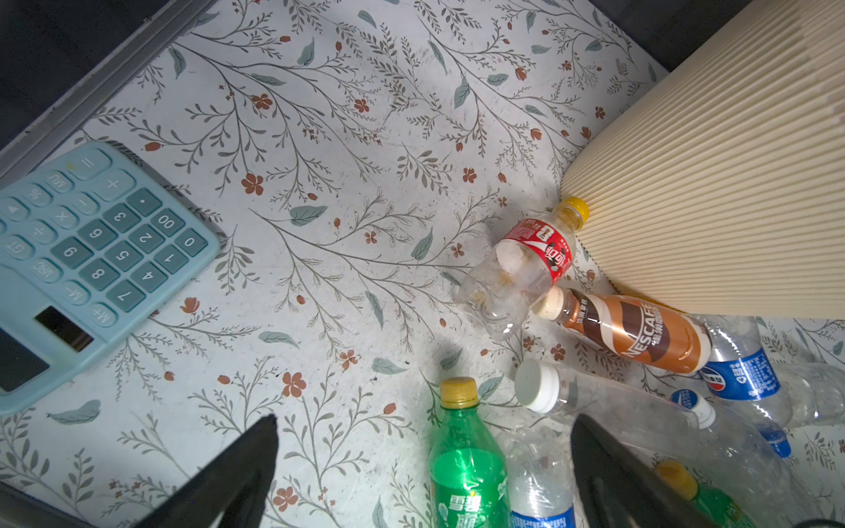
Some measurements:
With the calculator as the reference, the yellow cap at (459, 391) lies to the right in the picture.
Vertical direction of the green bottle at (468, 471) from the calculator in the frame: down
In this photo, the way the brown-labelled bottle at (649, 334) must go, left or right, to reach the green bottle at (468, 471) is left.
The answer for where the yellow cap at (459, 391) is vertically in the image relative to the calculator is down.
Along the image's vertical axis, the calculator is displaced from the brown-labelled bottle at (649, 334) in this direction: up.
